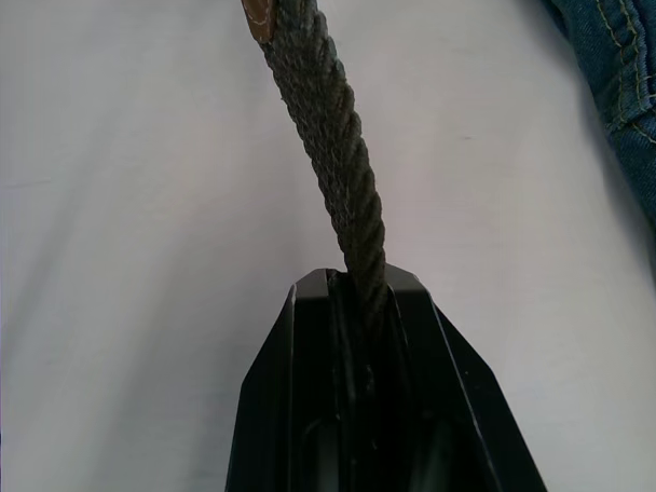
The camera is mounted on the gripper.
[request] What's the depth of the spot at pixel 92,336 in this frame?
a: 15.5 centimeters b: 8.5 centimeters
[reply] a
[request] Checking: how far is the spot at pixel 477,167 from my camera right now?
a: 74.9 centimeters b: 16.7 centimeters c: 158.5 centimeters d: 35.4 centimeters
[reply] b
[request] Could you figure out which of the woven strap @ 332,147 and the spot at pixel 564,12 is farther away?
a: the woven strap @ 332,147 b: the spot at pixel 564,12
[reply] b
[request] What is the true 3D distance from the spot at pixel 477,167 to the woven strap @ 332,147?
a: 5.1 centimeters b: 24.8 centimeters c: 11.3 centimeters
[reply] c
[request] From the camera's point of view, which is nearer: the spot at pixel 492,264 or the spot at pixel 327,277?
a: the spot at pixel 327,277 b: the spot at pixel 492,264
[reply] a
